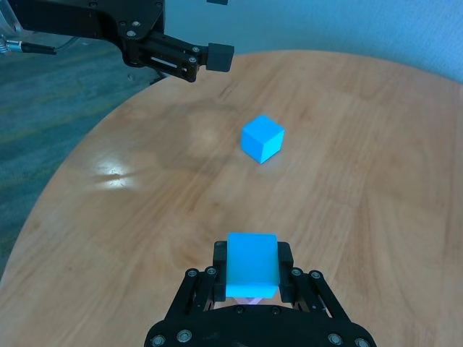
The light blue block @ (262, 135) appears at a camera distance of 28 cm.
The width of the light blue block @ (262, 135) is 4 cm.
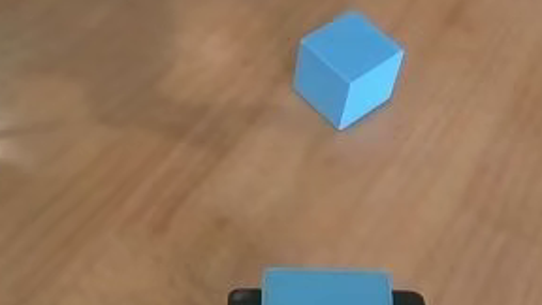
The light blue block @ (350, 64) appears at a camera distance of 29 cm.
